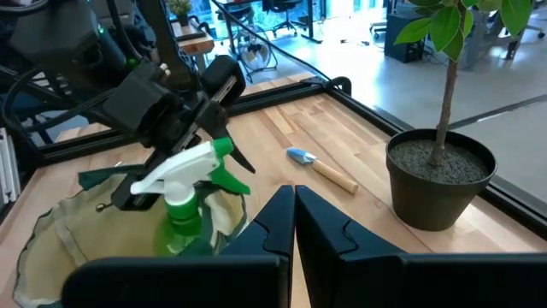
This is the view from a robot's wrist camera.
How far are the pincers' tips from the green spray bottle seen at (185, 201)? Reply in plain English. The green spray bottle seen at (185, 201) is 19 cm away.
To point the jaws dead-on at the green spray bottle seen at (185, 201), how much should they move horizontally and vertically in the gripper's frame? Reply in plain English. The sideways and vertical offset from the gripper's axis to the green spray bottle seen at (185, 201) is 9 cm left and 8 cm down.
